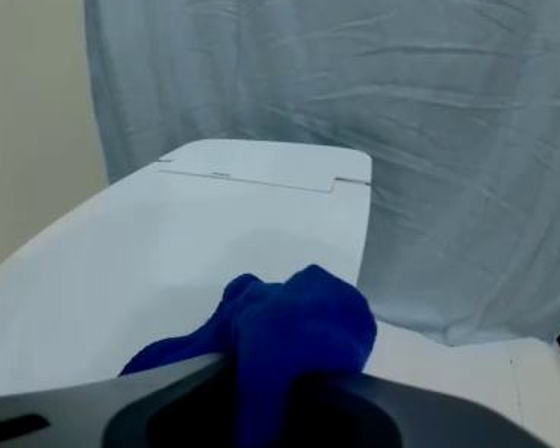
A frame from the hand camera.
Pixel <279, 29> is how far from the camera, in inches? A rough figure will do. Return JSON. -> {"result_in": 17}
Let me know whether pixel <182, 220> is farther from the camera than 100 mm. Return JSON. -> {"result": true}
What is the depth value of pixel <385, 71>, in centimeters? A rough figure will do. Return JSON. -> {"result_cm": 41}
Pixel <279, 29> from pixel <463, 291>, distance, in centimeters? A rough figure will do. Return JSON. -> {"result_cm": 80}
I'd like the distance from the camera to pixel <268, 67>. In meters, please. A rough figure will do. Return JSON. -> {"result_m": 0.49}
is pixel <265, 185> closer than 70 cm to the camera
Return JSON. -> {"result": true}
